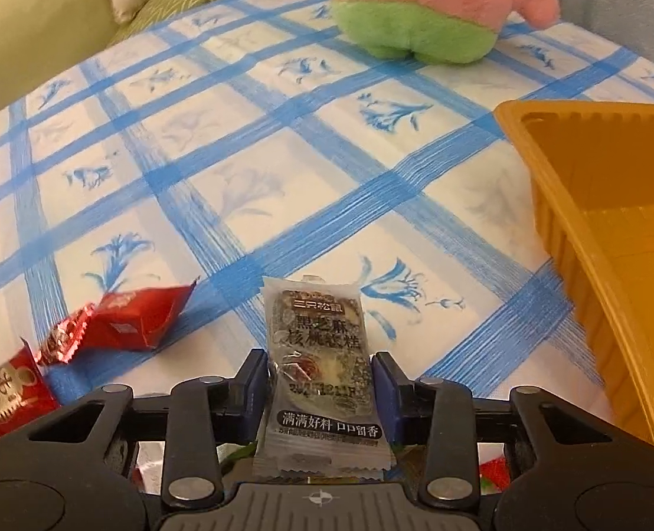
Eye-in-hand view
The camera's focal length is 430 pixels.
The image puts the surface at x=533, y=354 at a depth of 0.19m.
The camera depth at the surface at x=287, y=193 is 0.28m.
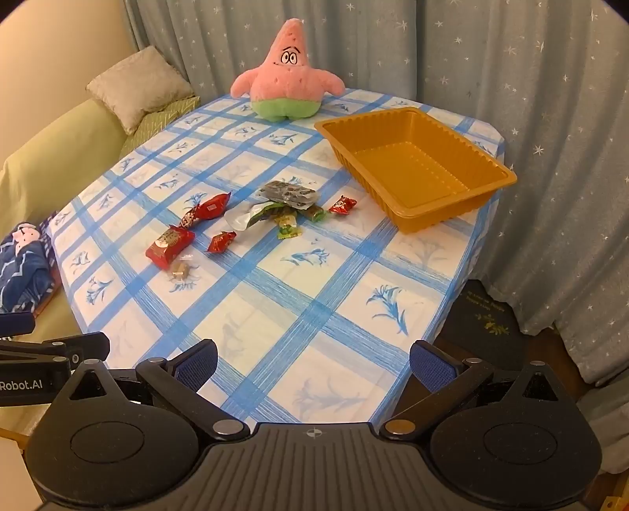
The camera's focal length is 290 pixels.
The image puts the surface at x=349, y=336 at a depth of 0.29m.
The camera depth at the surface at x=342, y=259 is 0.35m.
